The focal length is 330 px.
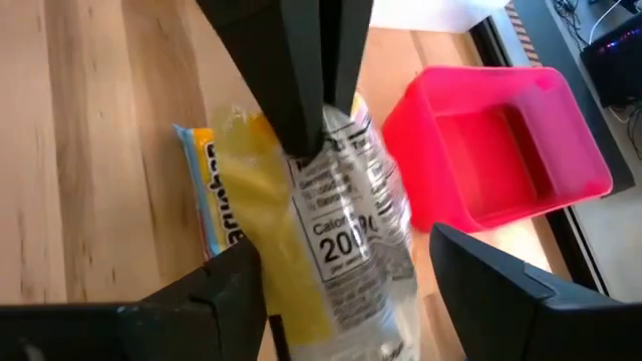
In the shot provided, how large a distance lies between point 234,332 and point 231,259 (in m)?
0.016

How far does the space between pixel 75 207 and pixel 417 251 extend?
23.7 centimetres

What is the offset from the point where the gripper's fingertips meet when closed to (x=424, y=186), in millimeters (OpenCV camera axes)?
(63, -15, 137)

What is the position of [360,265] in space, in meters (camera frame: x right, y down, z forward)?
(0.008, 0.020, 0.080)

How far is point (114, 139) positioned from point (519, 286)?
0.227 meters

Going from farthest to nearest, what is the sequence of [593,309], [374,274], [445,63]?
[445,63] > [374,274] > [593,309]

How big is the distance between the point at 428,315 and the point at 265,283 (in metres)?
0.209

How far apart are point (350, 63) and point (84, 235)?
186mm

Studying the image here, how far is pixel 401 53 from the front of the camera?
13.11 inches

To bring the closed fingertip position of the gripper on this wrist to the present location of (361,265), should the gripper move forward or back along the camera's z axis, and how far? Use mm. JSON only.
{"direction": "back", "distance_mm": 29}

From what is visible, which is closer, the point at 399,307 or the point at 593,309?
the point at 593,309

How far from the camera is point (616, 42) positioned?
7.177 feet

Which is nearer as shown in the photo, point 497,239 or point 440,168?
point 440,168

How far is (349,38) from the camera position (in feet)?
0.260

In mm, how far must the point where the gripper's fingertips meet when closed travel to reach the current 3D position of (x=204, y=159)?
126

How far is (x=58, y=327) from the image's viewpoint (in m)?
0.035

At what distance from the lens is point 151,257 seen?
0.633 ft

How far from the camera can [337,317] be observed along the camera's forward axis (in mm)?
80

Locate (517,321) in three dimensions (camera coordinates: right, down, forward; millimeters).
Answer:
(38, 28, 64)

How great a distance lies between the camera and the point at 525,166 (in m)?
0.349

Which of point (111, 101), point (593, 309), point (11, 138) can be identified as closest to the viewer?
point (593, 309)

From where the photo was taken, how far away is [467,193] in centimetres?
30.8

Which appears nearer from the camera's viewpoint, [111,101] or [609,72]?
[111,101]

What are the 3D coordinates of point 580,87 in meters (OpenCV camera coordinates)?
(1.695, -0.632, 2.159)

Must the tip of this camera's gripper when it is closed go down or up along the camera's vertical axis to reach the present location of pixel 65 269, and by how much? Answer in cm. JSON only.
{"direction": "down", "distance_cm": 2.9}

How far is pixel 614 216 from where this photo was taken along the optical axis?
187.1cm

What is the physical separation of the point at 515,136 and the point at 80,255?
396 mm
